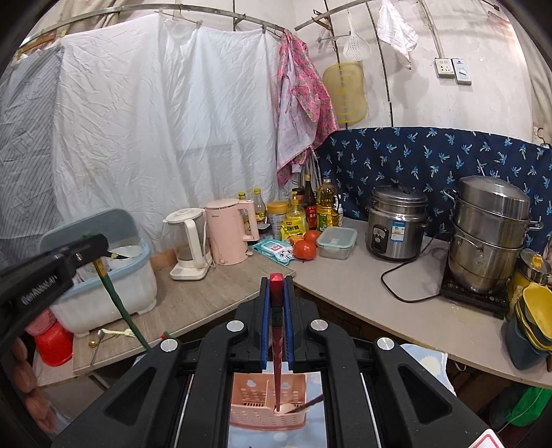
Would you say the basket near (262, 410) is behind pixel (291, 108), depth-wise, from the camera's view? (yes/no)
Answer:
no
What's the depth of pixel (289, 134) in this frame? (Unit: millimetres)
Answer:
It's about 1046 millimetres away.
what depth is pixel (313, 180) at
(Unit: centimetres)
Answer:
I'd estimate 111.4 centimetres.
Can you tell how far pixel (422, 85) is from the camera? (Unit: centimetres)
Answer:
The depth is 67.3 centimetres.
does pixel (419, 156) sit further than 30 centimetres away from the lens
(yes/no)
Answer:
yes
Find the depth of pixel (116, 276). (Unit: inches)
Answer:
Around 17.0 inches.
